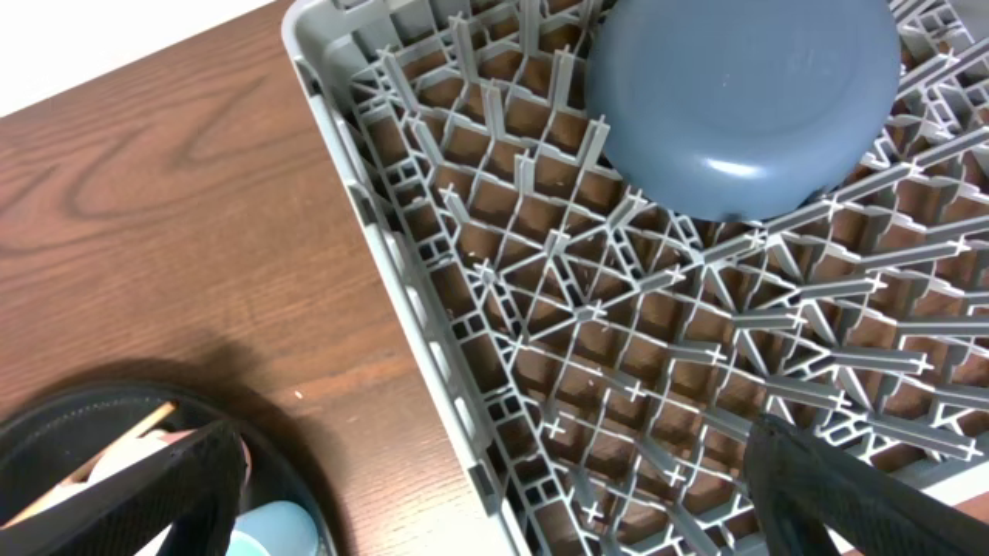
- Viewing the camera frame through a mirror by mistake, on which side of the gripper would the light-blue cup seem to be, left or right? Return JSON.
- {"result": "right"}
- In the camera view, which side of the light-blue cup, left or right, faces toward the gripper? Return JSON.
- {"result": "right"}
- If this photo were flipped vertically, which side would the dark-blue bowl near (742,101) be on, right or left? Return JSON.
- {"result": "right"}
